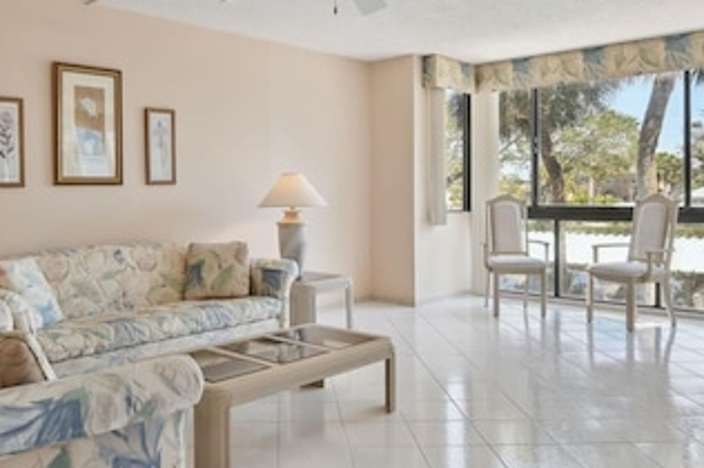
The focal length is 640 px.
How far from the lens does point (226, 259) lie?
14.7 ft

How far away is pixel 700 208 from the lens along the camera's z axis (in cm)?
603

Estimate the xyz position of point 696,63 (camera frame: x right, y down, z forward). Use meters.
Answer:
(2.80, -1.43, 5.62)

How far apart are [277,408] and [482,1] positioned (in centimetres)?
305

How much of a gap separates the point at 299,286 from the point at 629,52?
12.1ft

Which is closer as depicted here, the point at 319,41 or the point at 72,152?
the point at 72,152

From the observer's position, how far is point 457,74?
663 centimetres

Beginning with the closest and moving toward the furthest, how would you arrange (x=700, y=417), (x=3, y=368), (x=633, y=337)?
(x=3, y=368), (x=700, y=417), (x=633, y=337)

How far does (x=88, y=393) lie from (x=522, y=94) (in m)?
6.21

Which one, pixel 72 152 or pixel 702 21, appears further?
pixel 702 21

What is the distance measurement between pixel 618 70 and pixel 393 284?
286cm

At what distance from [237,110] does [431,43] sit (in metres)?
1.89

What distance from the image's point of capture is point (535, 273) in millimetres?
5898

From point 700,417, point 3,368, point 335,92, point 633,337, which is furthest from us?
point 335,92

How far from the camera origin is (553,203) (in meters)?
6.84

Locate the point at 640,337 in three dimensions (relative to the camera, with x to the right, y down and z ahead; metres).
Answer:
(2.16, 0.77, 5.31)

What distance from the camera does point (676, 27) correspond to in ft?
18.1

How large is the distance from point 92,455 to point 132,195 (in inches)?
123

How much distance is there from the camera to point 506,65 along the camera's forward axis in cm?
674

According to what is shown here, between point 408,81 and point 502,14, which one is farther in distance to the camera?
point 408,81

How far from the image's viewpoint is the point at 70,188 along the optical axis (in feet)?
13.6

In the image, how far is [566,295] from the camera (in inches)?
274

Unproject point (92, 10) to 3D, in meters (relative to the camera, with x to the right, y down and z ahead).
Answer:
(-1.83, -1.57, 4.18)
